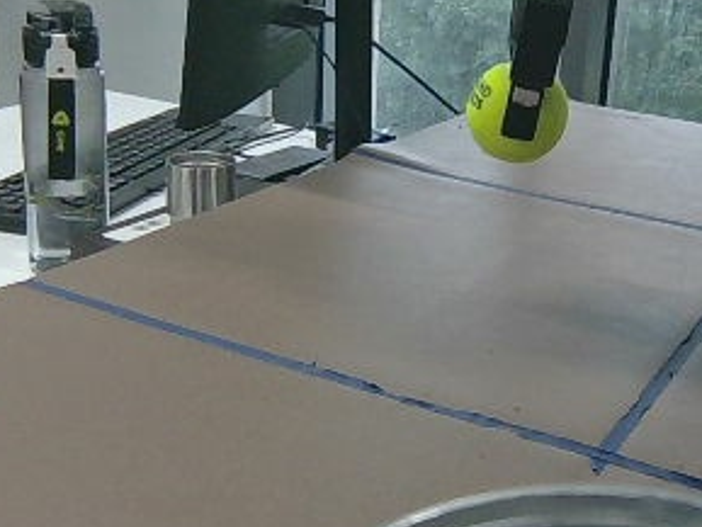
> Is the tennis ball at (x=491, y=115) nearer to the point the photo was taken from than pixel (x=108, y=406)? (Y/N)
N
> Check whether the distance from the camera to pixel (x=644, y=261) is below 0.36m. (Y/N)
N
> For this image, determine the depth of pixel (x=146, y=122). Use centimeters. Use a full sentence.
In camera coordinates, pixel (x=146, y=122) has a depth of 151.8cm.
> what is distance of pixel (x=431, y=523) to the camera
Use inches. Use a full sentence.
The distance between the lens and pixel (x=431, y=523) is 20.0in.
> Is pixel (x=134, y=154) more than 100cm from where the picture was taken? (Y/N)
Y
